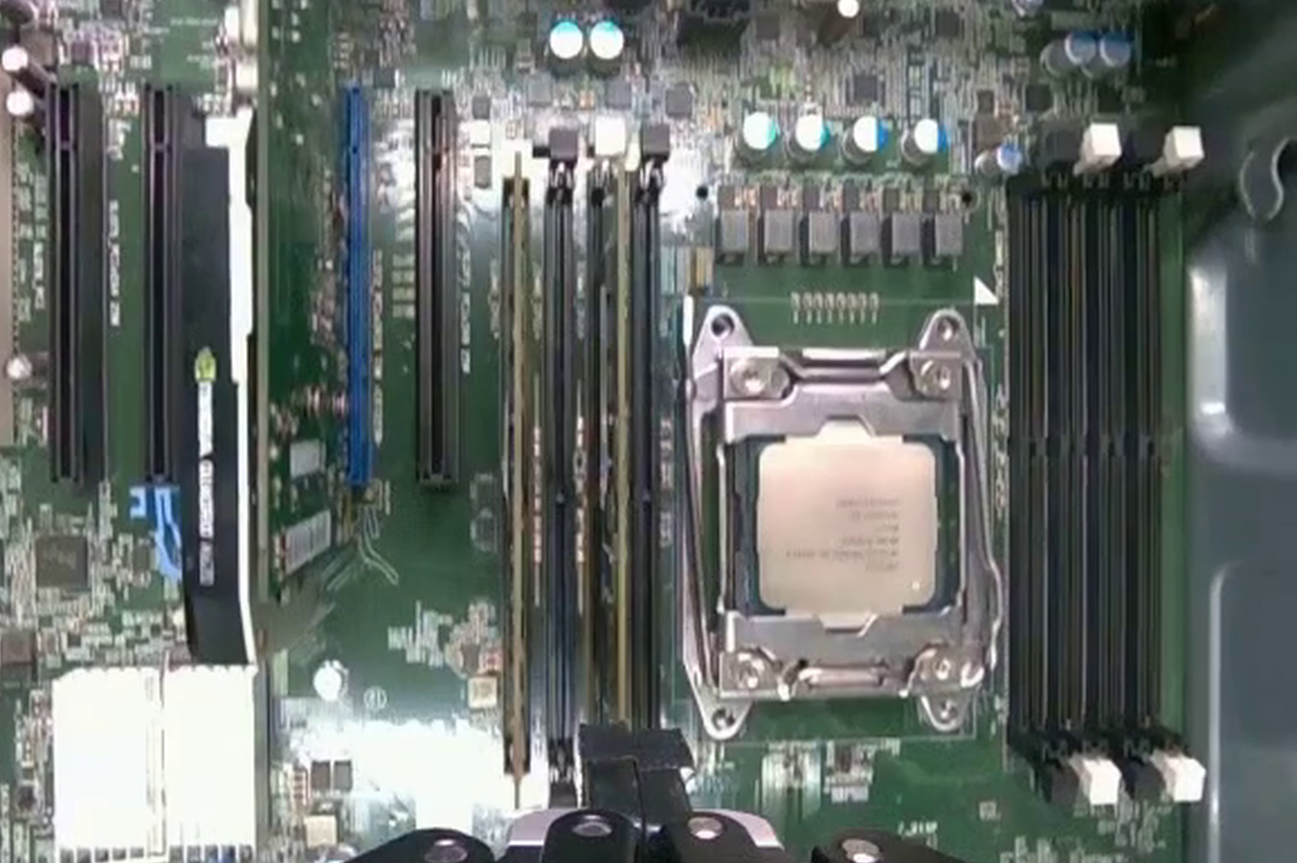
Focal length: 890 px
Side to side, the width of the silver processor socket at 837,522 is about 4.4 cm.
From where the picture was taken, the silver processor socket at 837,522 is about 20.9 cm away.
